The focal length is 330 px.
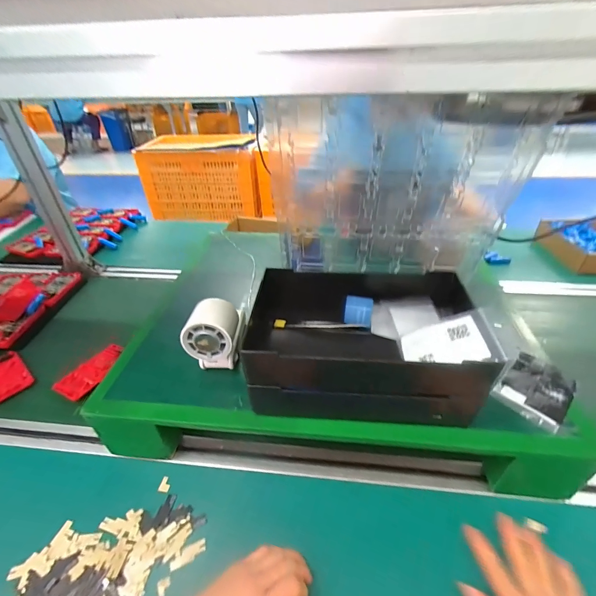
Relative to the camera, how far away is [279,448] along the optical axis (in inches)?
18.03

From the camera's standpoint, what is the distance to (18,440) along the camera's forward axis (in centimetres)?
52.9

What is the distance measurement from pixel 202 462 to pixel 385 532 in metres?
0.257

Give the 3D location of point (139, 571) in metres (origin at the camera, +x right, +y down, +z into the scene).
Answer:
(-0.177, 0.305, 0.368)

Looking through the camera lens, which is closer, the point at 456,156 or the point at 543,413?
the point at 456,156

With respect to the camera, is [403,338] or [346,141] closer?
[346,141]

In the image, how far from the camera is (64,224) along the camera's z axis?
0.755 meters

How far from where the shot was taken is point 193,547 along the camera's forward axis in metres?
0.384

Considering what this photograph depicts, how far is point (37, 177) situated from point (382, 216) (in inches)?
28.40

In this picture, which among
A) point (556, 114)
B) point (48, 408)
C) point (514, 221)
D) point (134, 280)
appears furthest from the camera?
point (514, 221)

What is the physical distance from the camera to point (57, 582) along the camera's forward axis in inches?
14.13

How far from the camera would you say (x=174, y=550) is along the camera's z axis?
382 millimetres

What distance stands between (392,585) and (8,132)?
94.3 centimetres

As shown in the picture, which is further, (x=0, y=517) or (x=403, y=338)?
(x=0, y=517)

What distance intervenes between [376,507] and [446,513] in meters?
0.081

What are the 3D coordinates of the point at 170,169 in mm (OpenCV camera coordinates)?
(-646, -651, 1668)

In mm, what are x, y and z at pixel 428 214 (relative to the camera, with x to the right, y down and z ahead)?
(149, -95, 376)

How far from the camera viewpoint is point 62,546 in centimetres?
38.7

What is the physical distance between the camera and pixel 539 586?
0.335 meters

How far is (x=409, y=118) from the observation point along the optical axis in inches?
11.57

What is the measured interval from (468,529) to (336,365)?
0.237 m

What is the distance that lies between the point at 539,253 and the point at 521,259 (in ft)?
0.128

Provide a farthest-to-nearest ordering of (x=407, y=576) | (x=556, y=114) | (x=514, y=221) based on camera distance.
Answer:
(x=514, y=221)
(x=407, y=576)
(x=556, y=114)
